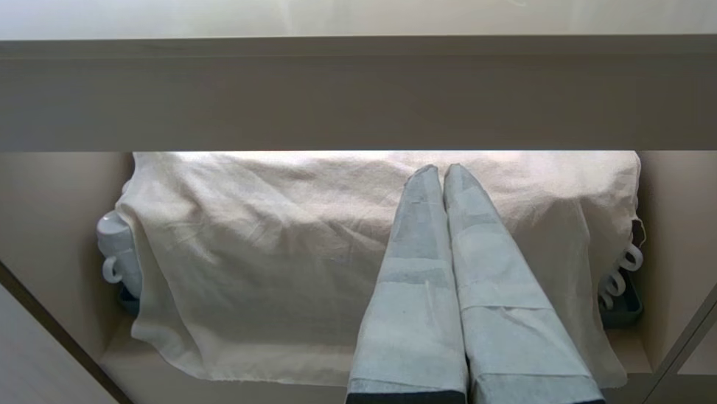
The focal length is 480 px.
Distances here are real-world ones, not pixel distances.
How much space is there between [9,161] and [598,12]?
25.07 inches

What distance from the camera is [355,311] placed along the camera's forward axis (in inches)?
27.62

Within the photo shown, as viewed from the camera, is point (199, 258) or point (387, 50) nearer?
point (387, 50)

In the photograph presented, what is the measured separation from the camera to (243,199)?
704 mm

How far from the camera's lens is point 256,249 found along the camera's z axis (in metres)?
0.695

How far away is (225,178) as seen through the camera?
2.346 feet

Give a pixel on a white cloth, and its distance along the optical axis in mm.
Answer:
[261,254], 696 mm

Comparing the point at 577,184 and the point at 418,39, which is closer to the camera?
the point at 418,39

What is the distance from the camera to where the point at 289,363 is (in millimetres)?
711

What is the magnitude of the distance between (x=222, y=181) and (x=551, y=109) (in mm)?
493

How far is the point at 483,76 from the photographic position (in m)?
0.351

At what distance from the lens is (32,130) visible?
0.441 metres

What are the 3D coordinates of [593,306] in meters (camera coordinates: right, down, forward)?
(0.325, 0.144, 0.634)

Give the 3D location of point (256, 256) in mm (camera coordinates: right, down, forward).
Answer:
(-144, 77, 699)

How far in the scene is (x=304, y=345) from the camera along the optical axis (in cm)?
72.3

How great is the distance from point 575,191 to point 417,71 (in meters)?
0.357

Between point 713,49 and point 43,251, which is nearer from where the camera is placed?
point 713,49

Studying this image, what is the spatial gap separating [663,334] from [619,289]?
0.080 meters
